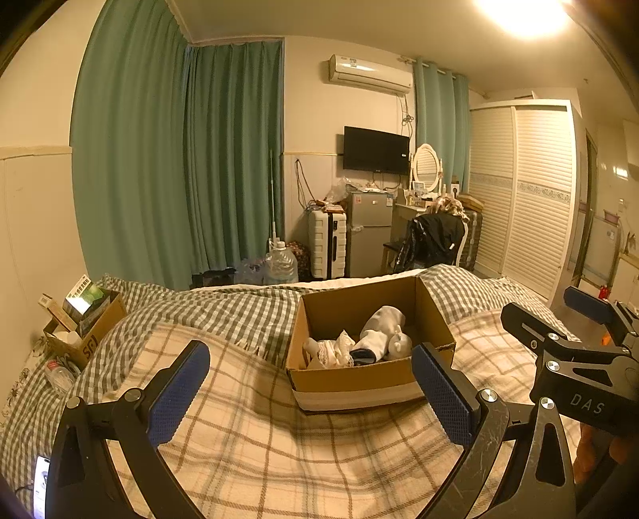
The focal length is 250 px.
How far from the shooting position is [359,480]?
0.212 meters

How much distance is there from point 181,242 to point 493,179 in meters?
3.282

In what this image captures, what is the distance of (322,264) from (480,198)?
2.085 meters

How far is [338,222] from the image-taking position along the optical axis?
1.986 m

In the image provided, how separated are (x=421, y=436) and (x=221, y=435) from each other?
0.245m

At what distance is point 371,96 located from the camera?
201.3cm

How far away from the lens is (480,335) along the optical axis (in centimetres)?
37.0

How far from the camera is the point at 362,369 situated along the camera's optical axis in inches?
10.58

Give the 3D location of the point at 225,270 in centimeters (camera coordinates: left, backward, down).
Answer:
(84.3, -235.4, -2.4)

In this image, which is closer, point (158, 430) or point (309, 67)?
point (158, 430)

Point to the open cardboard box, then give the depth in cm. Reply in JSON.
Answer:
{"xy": [360, 383], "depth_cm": 27.9}

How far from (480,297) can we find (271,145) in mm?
2219

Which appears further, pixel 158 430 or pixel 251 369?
pixel 251 369

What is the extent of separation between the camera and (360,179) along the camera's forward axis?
2297 mm

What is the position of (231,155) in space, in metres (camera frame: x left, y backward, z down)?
(0.745, -2.047, -1.111)

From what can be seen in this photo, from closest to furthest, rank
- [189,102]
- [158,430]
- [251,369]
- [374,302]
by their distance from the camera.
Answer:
[158,430], [251,369], [374,302], [189,102]

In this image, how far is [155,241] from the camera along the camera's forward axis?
4.584ft

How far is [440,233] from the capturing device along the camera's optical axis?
4.561 ft

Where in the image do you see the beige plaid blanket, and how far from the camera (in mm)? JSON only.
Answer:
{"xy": [280, 459], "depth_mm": 231}
